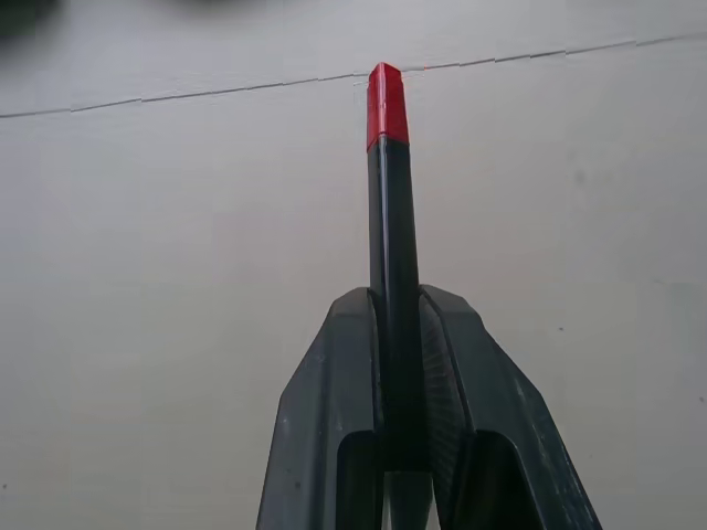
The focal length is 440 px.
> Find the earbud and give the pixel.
Can't see any earbud.
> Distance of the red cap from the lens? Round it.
Around 0.11 meters.
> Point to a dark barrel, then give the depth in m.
(x=393, y=243), 0.10 meters
